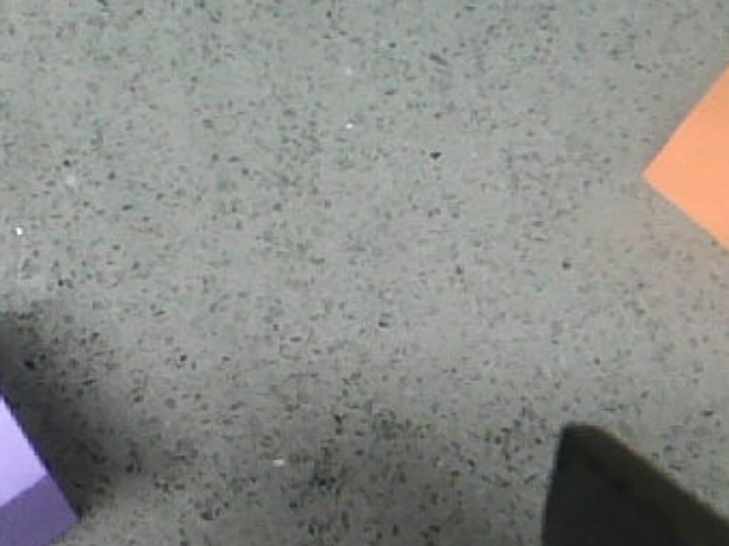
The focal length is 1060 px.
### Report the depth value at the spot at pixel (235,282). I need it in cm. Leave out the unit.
29.3

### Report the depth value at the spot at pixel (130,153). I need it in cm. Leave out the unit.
30.2

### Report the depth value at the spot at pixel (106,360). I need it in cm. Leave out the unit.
27.9

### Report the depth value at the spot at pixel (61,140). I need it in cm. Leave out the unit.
30.1

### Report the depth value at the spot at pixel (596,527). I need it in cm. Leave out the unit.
10.7

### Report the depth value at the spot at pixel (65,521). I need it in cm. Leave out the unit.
25.2

